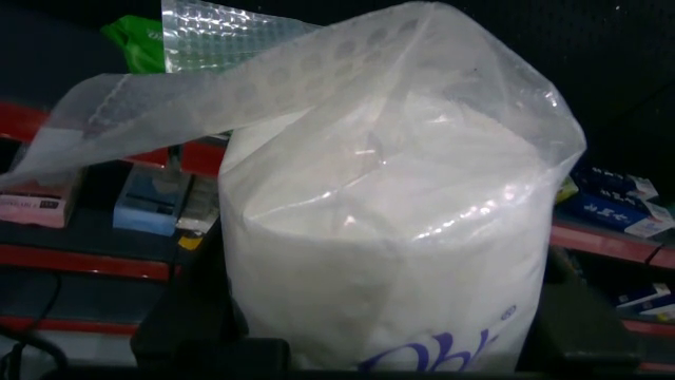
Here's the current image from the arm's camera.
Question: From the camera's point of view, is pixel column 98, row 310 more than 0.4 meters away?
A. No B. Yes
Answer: B

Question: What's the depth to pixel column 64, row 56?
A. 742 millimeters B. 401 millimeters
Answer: B

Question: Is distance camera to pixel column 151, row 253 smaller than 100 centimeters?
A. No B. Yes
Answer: B

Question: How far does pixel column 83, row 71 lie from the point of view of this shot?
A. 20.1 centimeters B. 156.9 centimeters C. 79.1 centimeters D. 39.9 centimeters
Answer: D

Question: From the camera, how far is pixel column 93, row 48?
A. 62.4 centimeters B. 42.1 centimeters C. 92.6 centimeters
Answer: B

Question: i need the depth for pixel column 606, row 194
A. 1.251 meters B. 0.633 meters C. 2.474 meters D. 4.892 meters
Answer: B

